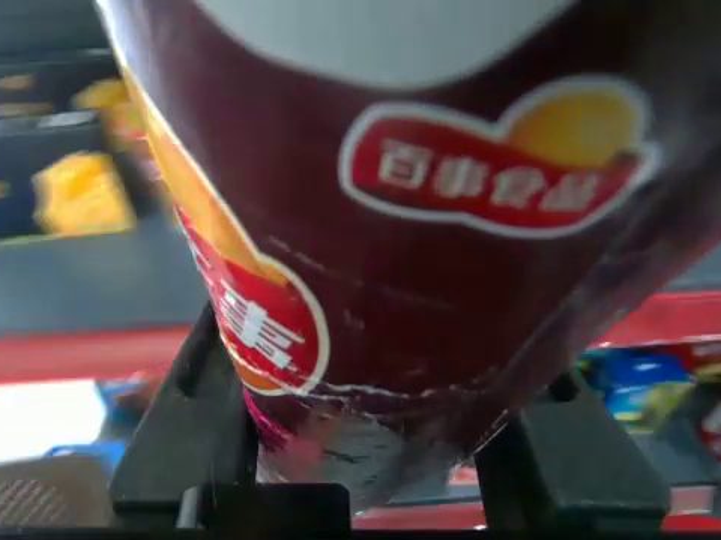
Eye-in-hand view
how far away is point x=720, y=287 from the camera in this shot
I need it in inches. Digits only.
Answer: 15.8
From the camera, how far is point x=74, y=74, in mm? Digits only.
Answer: 503
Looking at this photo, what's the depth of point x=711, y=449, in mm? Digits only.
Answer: 764
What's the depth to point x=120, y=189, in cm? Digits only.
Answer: 42.7
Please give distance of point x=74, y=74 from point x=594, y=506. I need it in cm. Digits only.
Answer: 60.3
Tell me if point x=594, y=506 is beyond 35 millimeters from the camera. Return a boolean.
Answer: true
